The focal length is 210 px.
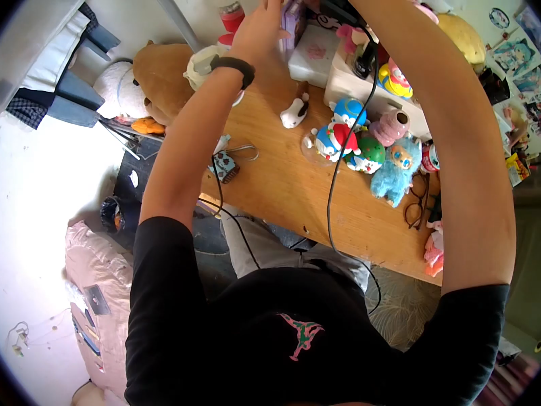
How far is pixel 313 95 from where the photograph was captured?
43.1 centimetres

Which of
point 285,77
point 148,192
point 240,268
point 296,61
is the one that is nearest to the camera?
point 148,192

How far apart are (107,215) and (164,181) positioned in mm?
1225

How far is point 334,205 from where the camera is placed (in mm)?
437

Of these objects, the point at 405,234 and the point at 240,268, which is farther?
the point at 240,268

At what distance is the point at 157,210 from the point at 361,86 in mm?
369

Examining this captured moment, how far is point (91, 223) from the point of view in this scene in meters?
0.977

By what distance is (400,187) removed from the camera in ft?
1.250

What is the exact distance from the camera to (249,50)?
28.0 cm

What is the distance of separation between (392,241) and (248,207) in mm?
345

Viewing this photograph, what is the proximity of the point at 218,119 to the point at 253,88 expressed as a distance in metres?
0.243

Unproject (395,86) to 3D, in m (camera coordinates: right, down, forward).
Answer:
(0.191, -0.176, 0.239)

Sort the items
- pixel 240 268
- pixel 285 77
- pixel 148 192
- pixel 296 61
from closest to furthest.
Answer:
pixel 148 192 < pixel 296 61 < pixel 285 77 < pixel 240 268

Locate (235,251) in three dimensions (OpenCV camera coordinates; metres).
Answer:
(-0.111, 0.152, 0.643)

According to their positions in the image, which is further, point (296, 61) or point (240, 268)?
point (240, 268)

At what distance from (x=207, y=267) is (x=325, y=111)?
1136 mm

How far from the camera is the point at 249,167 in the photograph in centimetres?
45.7

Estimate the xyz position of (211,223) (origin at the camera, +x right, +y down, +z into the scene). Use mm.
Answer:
(-342, 119, 1180)

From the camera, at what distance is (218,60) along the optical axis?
263mm

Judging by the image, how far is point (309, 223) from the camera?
1.452ft

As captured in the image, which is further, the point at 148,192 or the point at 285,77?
the point at 285,77

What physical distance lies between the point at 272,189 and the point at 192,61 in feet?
1.065

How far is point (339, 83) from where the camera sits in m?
0.320
